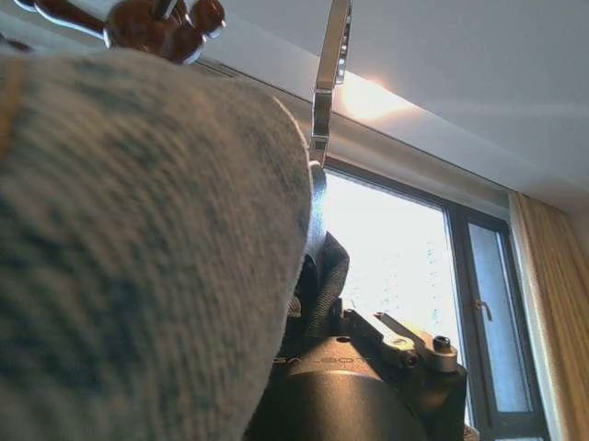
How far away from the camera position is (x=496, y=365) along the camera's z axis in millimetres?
2199

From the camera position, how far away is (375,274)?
6.625 feet

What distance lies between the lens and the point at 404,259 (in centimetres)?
215.9

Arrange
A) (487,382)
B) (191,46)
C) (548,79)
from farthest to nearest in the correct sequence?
(487,382)
(548,79)
(191,46)

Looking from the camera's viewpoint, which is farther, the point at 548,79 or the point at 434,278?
the point at 434,278

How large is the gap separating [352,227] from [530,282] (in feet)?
3.74

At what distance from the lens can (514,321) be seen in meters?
2.42

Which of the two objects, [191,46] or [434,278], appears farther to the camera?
[434,278]

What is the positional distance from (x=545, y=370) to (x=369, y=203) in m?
1.34

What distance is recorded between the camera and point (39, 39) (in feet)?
4.57

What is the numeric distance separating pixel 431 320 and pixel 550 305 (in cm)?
70.4

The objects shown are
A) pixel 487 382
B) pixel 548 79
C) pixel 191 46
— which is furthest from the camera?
pixel 487 382

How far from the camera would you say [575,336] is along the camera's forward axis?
6.669ft

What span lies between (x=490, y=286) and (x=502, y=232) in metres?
0.49

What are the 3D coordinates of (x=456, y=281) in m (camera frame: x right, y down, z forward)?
(1.025, 0.372, 2.255)

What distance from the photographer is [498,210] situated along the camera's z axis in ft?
8.54

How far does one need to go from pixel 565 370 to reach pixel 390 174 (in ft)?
4.70

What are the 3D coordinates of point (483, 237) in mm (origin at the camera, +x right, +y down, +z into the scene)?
(1373, 108, 2581)

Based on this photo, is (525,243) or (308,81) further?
(525,243)

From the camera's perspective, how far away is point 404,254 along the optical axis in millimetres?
2170

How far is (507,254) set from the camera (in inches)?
103.24

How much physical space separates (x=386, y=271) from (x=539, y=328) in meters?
0.93

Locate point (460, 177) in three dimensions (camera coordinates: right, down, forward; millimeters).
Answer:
(1111, -298, 2377)
